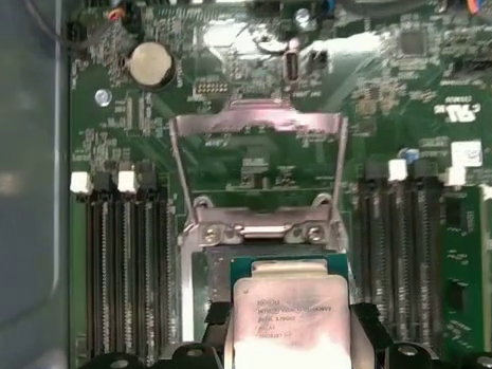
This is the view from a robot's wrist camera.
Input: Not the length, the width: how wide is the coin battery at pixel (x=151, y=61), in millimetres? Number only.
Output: 20
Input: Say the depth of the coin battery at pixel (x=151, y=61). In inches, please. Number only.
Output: 7.6
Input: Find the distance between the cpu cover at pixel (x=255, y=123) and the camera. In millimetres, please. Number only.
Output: 195
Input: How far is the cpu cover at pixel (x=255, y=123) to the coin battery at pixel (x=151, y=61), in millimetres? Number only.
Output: 55
